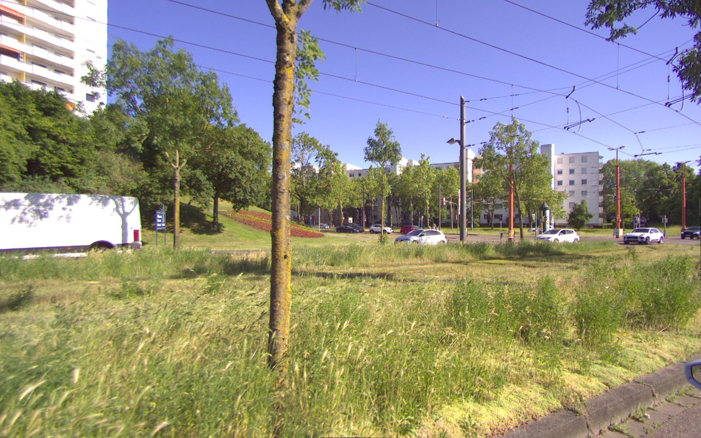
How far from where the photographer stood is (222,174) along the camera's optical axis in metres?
26.6

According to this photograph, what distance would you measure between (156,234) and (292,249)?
5.78m

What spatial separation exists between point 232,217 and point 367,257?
2311 cm

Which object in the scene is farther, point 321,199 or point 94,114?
point 321,199

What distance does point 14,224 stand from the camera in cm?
1225

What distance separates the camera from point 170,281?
24.4 ft

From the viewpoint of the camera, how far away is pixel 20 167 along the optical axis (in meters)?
23.6

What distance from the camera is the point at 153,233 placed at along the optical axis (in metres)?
14.4

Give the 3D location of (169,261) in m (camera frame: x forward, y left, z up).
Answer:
(9.47, 4.84, -1.01)

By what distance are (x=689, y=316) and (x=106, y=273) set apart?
10763 millimetres

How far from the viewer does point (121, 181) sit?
27.5 meters

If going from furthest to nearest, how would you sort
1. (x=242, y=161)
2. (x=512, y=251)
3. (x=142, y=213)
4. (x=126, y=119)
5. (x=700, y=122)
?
(x=242, y=161)
(x=512, y=251)
(x=142, y=213)
(x=126, y=119)
(x=700, y=122)

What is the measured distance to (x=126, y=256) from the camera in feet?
32.4

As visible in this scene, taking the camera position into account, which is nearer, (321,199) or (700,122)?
(700,122)

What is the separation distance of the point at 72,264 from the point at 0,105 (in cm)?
1998

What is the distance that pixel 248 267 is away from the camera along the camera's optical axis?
9.82 metres

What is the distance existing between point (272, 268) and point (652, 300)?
789 centimetres

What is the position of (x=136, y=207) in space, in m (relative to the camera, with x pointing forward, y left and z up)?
(14.11, 8.52, 0.52)

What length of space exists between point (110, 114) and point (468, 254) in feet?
43.4

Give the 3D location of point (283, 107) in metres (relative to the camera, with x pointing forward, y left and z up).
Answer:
(2.62, 0.51, 0.80)

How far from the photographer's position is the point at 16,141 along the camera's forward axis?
21.9 meters

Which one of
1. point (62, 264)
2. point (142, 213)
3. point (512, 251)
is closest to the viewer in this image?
point (62, 264)

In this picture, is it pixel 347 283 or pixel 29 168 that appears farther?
pixel 29 168
